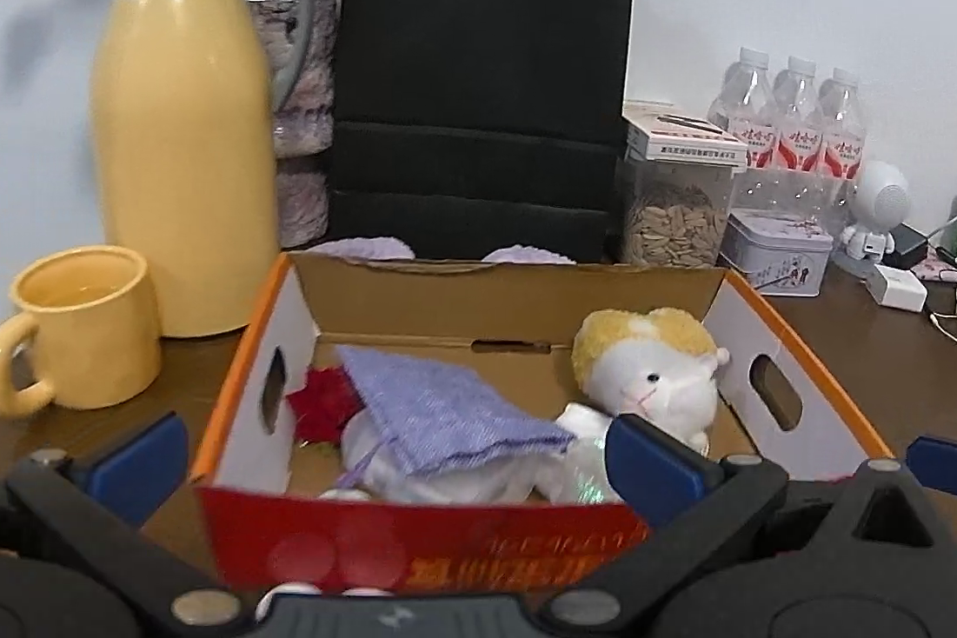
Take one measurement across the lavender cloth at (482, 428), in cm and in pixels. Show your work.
Actual span ≈ 10.2 cm
Endpoints: (367, 407), (568, 444)
Apparent span = √((568 − 367)² + (444 − 407)²) = 204 px
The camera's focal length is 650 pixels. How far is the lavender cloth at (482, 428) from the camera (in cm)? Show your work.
Distance from the camera = focal length × actual span / apparent span = 650 × 10.2 / 204 = 32.5 cm
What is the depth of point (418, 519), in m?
0.235
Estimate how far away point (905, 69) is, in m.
0.559
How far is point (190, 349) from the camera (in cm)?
44.9
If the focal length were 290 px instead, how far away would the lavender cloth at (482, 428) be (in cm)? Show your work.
Distance from the camera = focal length × actual span / apparent span = 290 × 10.2 / 204 = 14.5 cm
